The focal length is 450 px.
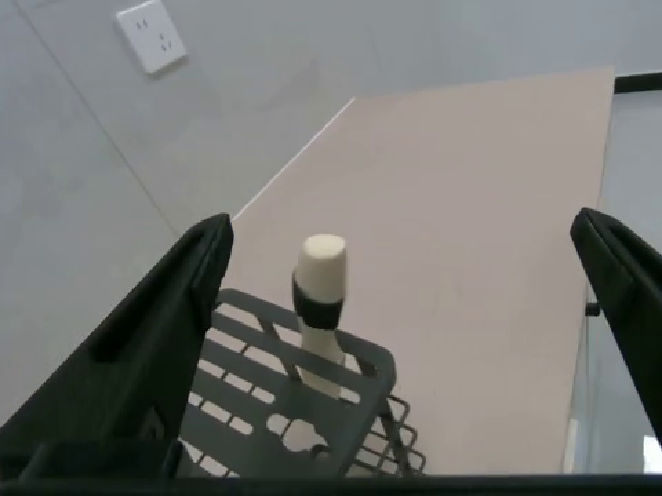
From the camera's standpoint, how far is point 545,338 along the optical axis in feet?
1.43

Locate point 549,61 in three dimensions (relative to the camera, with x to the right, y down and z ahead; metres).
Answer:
(0.992, -0.852, 1.966)

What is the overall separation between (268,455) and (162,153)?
0.57m

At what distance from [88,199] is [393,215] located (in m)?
0.42

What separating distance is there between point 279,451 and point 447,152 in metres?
0.68

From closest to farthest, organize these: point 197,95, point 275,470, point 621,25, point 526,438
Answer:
point 275,470 < point 526,438 < point 197,95 < point 621,25

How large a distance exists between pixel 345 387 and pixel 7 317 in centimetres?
49.7

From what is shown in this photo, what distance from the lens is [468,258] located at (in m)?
0.57

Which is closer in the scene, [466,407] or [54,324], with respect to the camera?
[466,407]

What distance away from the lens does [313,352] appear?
242mm

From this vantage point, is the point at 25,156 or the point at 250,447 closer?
the point at 250,447

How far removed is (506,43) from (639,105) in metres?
0.68

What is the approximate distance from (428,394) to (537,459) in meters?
0.11

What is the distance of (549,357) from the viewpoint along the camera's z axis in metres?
0.42

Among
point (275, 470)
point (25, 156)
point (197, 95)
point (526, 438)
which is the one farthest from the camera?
point (197, 95)

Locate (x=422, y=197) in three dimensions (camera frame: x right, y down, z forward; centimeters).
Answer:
(14.6, -8.0, 71.4)

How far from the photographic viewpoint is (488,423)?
38.5 centimetres

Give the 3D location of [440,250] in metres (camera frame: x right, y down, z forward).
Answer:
(0.148, 0.003, 0.600)

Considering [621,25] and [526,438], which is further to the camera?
[621,25]

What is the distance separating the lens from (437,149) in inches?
31.53

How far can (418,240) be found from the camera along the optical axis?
63.2 centimetres

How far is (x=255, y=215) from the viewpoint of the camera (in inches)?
32.48

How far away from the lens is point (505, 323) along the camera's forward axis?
46.7 centimetres
